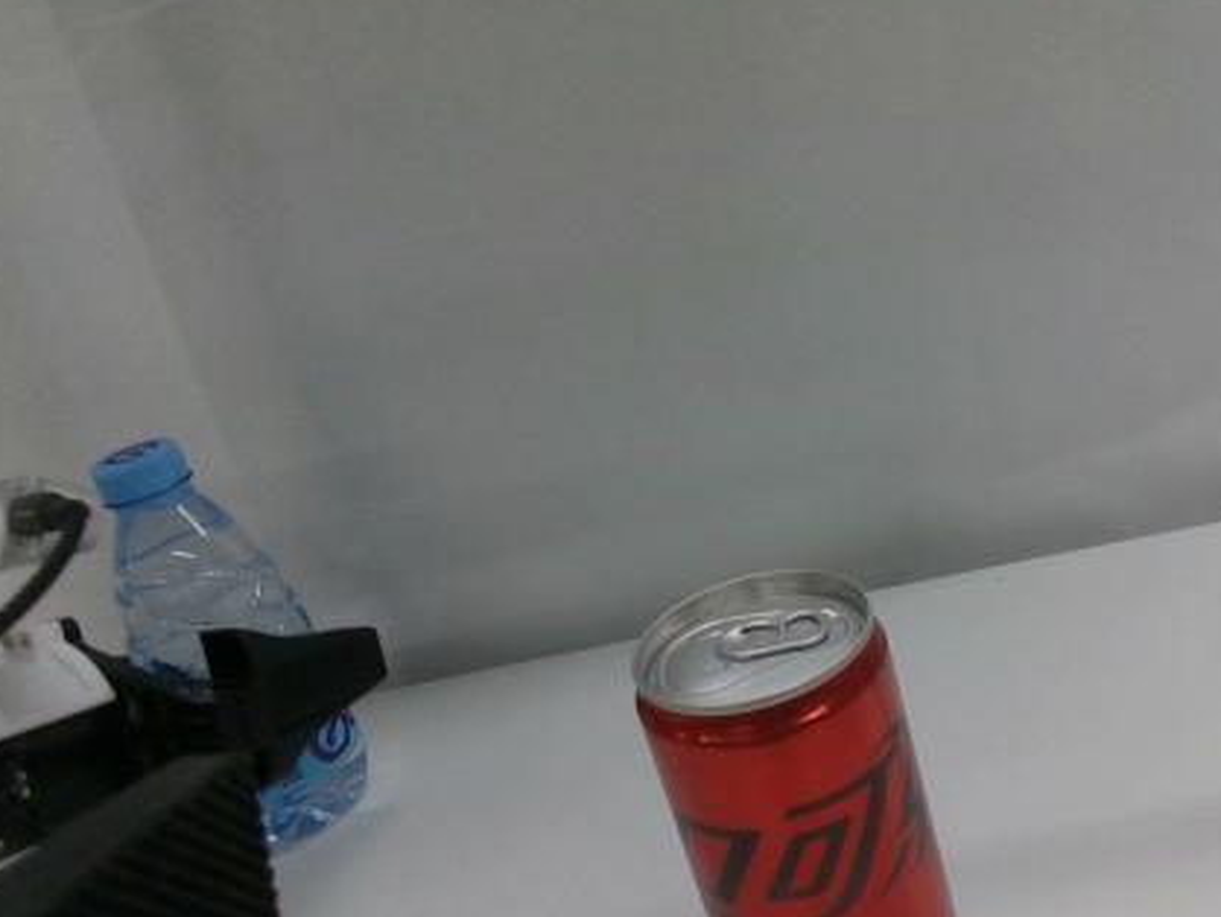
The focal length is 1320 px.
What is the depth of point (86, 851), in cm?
9.6
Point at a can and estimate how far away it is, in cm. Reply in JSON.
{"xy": [807, 795], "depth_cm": 26.0}
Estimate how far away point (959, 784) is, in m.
0.464
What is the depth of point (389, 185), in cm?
55.8
